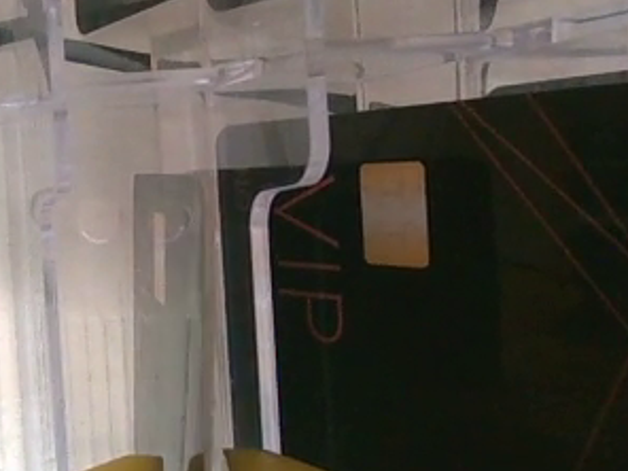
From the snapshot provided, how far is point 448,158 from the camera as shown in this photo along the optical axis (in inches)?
3.17

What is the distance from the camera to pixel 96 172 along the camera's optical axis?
0.135 metres

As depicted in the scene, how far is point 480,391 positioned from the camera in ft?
0.266

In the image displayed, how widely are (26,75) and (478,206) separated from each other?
0.297ft

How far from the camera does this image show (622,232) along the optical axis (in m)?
0.073

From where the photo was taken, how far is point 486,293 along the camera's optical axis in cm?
8.0

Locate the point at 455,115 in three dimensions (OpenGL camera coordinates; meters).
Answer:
(0.013, 0.011, -0.079)

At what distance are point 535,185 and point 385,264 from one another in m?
0.018

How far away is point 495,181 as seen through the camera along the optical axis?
77 millimetres

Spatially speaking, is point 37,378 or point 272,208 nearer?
point 272,208

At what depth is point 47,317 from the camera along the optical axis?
137mm

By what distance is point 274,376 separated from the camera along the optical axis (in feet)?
0.325

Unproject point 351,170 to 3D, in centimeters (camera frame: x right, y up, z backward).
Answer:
(0.4, 0.7, -8.8)

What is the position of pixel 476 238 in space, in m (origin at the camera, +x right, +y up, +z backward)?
(0.014, 0.000, -0.080)

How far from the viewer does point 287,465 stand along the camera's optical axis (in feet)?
0.283

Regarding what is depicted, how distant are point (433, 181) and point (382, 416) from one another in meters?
0.025

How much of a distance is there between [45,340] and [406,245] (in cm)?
7.7
